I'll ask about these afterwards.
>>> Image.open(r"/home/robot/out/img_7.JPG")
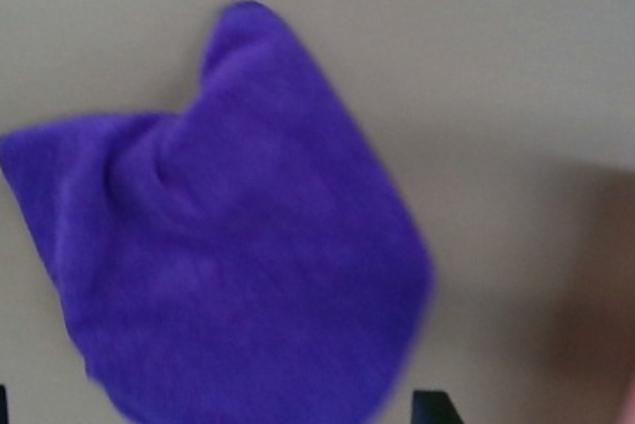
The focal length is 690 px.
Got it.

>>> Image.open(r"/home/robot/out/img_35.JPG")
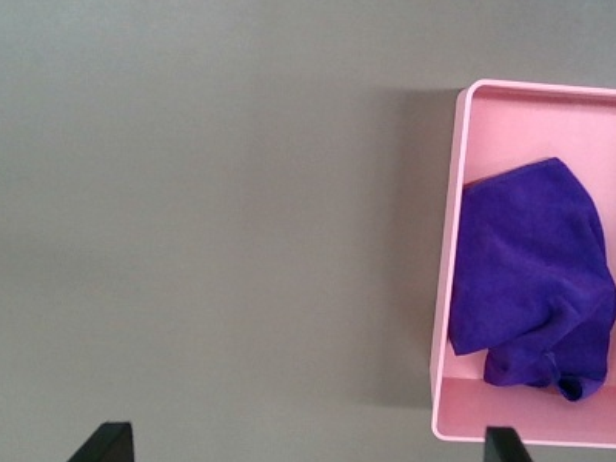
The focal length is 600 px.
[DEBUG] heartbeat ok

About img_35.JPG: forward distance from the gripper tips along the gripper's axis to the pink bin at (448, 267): 35 cm
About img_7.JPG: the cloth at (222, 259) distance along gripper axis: 21 cm
